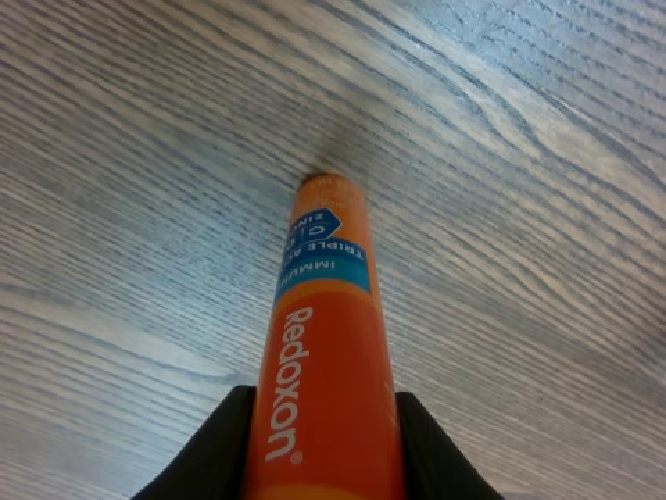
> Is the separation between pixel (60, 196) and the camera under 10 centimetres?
no
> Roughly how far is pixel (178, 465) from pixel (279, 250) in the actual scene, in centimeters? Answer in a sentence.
My estimate is 11.7 centimetres.
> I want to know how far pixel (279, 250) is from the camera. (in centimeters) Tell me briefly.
Estimated at 17.5 centimetres.
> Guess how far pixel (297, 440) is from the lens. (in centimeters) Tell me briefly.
Around 6.9 centimetres.
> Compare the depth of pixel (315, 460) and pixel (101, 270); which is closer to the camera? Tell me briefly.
Going with pixel (315, 460).
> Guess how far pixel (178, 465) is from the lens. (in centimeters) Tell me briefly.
Approximately 6.2 centimetres.
